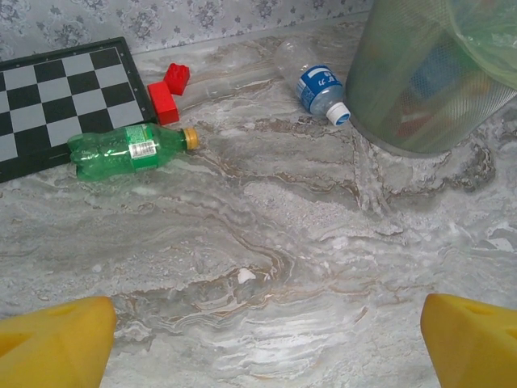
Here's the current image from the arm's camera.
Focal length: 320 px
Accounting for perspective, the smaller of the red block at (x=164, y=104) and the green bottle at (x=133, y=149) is the red block.
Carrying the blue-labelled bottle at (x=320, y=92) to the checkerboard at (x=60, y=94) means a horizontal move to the left in the frame.
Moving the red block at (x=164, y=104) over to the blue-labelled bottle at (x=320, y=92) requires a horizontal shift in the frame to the right.
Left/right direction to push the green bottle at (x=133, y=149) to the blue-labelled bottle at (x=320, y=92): right.
